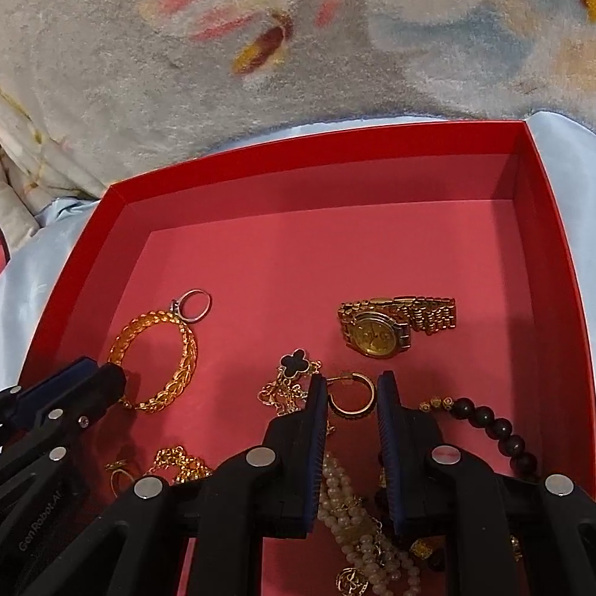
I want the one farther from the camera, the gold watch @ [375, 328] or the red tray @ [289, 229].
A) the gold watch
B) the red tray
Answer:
B)
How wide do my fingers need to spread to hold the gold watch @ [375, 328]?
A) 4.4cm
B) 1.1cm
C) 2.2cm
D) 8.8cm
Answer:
C)
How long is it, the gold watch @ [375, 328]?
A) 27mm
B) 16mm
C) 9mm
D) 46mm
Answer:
D)
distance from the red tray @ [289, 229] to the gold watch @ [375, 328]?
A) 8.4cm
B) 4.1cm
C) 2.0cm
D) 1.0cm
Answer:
A)
